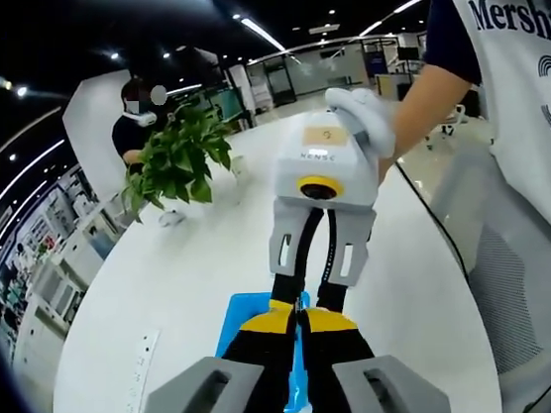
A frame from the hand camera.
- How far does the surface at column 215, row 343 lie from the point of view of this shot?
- around 29.0 centimeters
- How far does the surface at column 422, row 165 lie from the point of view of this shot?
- around 172.3 centimeters
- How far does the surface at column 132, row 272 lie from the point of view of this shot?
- around 55.2 centimeters
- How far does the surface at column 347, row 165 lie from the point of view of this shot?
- around 11.0 centimeters
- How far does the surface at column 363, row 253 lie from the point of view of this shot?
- around 15.0 centimeters
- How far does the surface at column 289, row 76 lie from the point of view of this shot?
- around 541.7 centimeters
